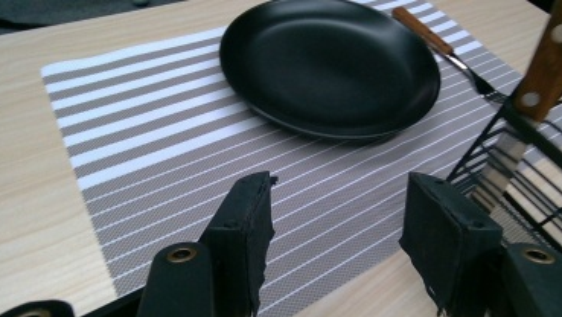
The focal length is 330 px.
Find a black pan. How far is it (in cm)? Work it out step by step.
Pixel: (329, 67)
Endpoints: (223, 70), (437, 70)
Size in pixels = 437 − 223 = 214 px
Real size ≈ 20.5 cm
Distance = focal length × real size ÷ size in pixels = 330 × 20.5 ÷ 214 = 31.6 cm
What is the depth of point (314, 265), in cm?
22.6
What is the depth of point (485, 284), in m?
0.074
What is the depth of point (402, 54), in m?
0.349
